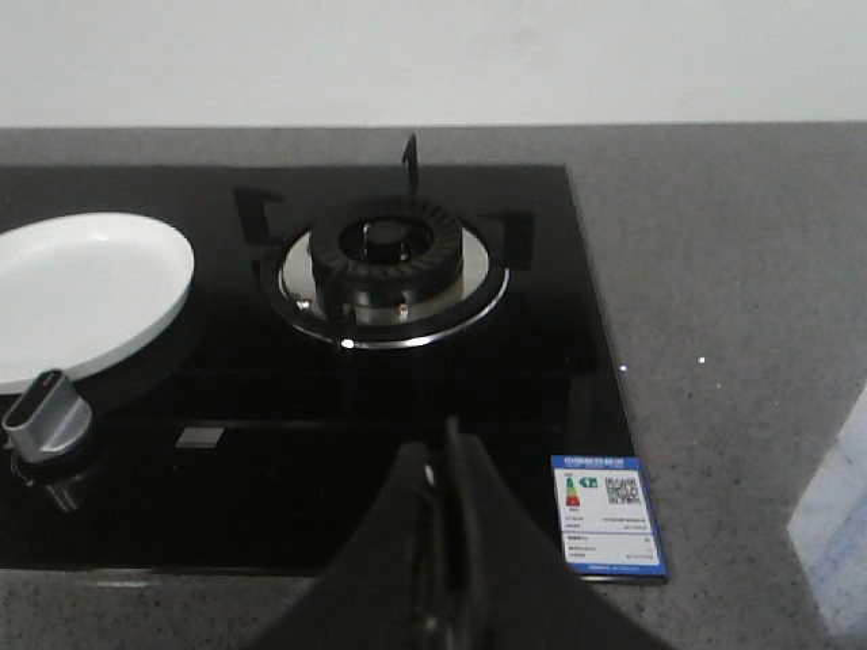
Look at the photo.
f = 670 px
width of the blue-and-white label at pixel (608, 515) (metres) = 0.047
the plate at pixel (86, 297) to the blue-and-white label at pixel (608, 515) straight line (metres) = 0.371
